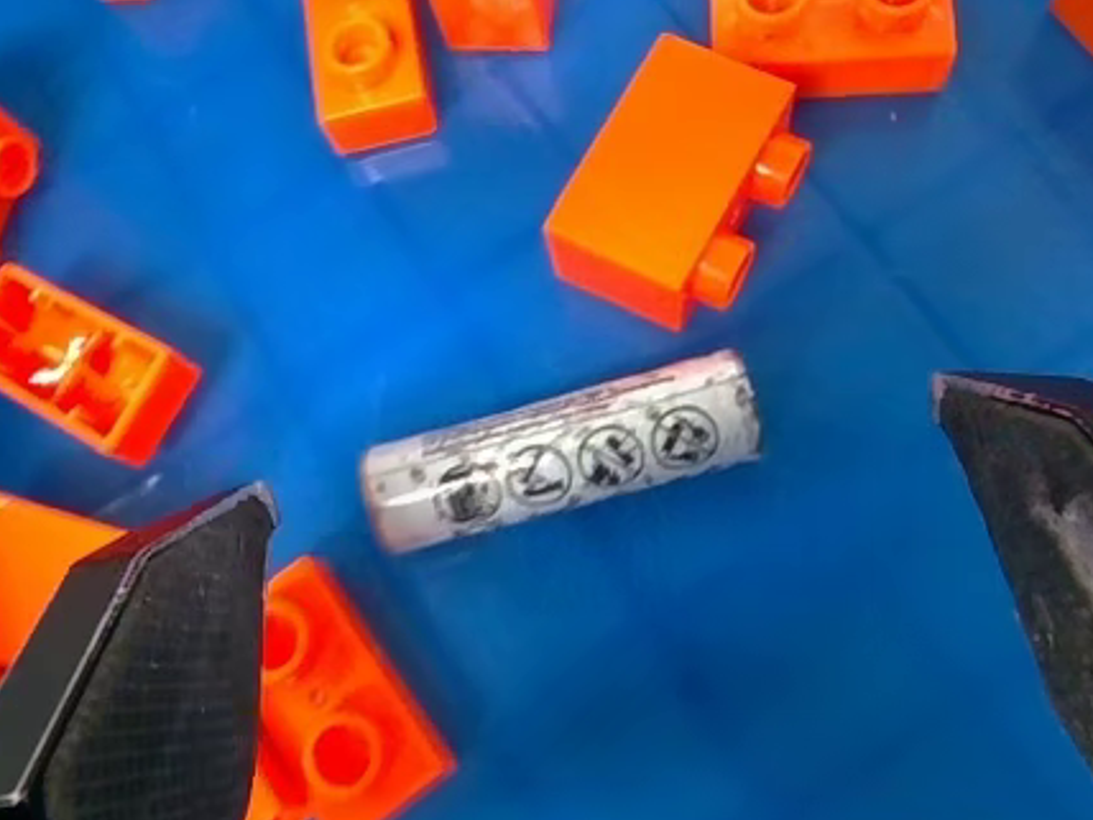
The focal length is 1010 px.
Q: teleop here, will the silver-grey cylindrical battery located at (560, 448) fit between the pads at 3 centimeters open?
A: Yes.
